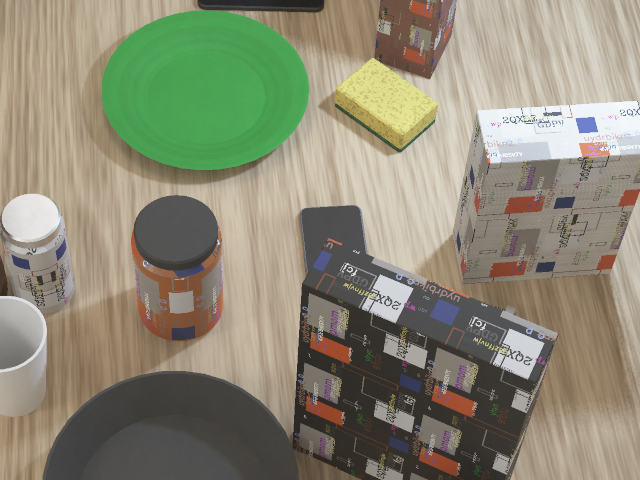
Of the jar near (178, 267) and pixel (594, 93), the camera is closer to the jar near (178, 267).
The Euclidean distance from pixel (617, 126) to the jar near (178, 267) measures 44 centimetres.
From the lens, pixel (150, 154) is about 168 centimetres away.
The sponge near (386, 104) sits 171 centimetres from the camera.
